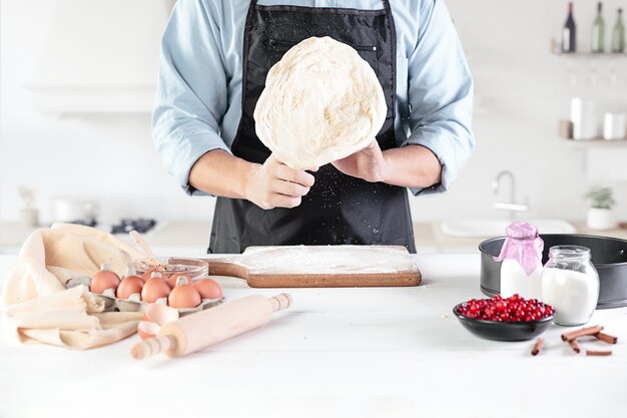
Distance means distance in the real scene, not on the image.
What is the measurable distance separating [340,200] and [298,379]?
104 cm

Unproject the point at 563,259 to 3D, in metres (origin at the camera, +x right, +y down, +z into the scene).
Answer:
(0.41, 0.08, 1.40)

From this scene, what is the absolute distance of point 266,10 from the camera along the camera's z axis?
2143 mm

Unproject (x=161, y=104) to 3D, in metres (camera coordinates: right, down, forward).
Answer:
(-0.38, -0.26, 2.12)

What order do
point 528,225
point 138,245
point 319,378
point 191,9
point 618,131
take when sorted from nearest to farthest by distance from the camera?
point 319,378, point 528,225, point 138,245, point 191,9, point 618,131

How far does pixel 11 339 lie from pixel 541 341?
2.69 feet

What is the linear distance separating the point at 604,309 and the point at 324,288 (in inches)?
20.6

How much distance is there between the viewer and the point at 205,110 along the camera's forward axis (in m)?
2.14

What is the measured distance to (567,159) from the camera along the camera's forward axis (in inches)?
172

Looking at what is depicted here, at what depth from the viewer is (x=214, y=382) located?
3.81 ft

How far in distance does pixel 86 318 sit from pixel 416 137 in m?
1.03

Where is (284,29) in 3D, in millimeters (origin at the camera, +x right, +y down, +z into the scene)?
(-73, -457, 2156)

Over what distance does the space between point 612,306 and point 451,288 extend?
313 millimetres

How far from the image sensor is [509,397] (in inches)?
43.7

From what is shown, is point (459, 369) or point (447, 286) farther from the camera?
point (447, 286)

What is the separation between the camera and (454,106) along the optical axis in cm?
215

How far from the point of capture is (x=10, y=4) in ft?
14.2

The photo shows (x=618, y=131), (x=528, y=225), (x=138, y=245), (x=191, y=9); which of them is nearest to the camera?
(x=528, y=225)

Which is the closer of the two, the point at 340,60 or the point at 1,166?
the point at 340,60

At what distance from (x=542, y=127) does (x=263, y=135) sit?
2.93m

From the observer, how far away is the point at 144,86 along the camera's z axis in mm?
3898

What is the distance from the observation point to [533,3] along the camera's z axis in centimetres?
425

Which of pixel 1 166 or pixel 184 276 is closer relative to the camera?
pixel 184 276
